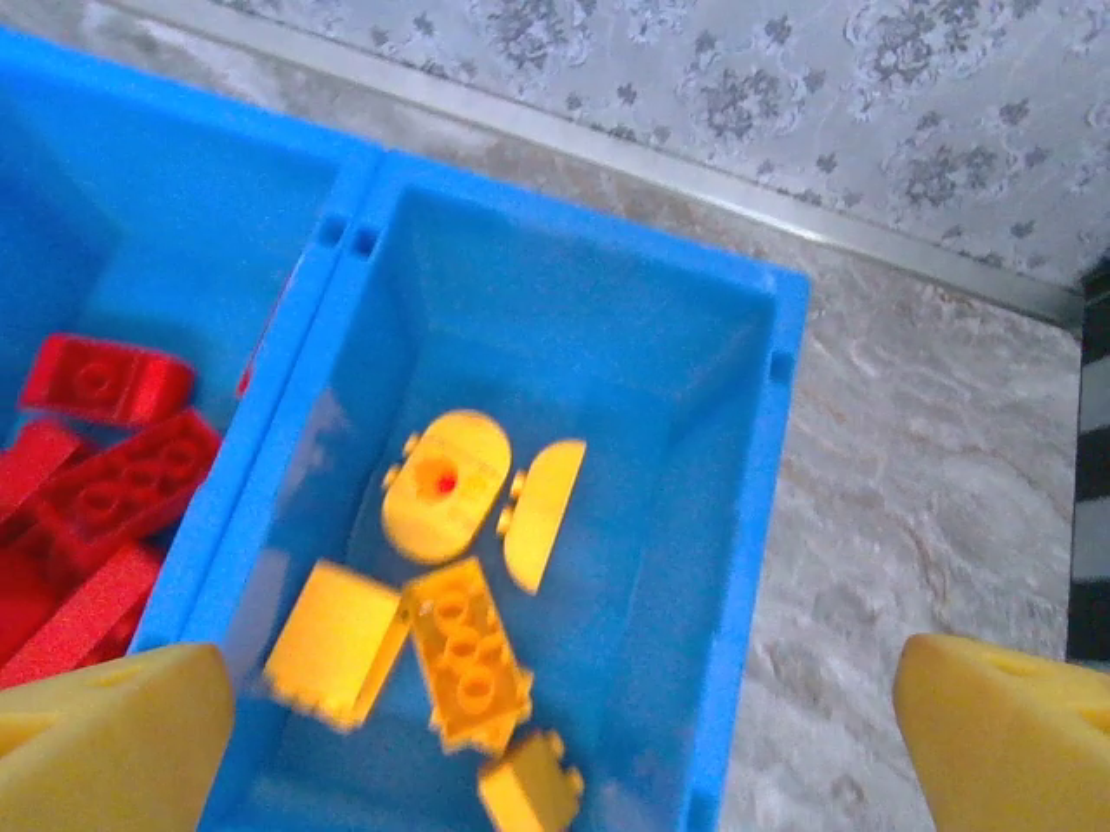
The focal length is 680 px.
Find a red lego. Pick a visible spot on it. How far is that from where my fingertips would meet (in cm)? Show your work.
Where the fingertips would meet: pixel (565, 673), depth ~ 9.3 cm
Red lego: pixel (106, 382), depth ~ 28.0 cm
Ahead = object depth - fingertip depth = 28.0 - 9.3 = 18.7 cm
Right of the fingertips ~ -18.9 cm
Down from the fingertips ~ -5.0 cm
Straight-line distance = sqrt(ahead**2 + right**2 + down**2) = sqrt(18.7**2 + (-18.9)**2 + (-5.0)**2) = 27.1 cm
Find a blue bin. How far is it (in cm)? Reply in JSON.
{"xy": [541, 312], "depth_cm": 28.0}
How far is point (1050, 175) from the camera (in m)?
0.334
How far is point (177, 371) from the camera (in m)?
0.290
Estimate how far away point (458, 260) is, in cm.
26.0
